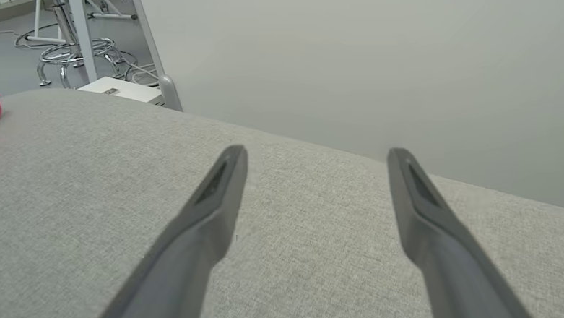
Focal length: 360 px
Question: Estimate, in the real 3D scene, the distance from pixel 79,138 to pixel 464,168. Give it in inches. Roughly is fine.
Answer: It comes to 19 in.

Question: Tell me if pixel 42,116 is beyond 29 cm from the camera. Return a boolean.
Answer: True

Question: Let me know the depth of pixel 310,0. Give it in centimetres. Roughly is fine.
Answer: Estimated at 48 cm.

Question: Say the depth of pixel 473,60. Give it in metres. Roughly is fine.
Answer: About 0.40 m.

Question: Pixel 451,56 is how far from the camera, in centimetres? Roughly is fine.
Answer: Pixel 451,56 sits about 41 cm away.

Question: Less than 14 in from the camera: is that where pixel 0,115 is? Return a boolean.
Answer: False

